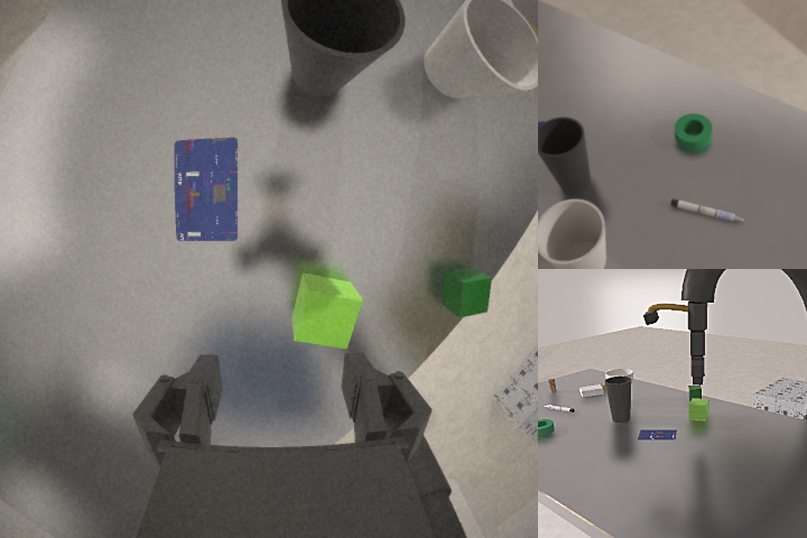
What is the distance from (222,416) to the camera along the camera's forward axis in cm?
30.5

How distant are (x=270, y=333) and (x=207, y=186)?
142mm

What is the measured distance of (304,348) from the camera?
0.908ft

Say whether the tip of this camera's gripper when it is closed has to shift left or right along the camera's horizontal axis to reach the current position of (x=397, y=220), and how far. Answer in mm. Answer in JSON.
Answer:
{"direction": "right", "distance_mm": 104}

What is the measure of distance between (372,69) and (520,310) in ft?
5.069

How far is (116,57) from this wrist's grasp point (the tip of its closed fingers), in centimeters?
29.7

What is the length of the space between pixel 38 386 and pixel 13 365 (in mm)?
53

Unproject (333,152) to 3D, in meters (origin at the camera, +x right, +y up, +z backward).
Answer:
(0.052, 0.095, -0.227)

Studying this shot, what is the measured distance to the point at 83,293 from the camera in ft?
0.881

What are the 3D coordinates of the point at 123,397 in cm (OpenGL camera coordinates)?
(-17.3, -15.1, -30.4)

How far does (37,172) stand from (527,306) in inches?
71.53

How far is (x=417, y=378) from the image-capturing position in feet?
4.039

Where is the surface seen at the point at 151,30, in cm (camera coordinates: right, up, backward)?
(-10.9, 21.7, -19.7)

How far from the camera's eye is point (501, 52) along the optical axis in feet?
0.486

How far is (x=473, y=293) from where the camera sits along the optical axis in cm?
22.2

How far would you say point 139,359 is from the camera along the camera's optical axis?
11.31 inches

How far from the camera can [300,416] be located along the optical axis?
11.89 inches

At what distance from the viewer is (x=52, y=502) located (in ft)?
1.425

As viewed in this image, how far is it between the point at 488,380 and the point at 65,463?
5.919 ft

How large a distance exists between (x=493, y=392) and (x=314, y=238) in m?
1.764
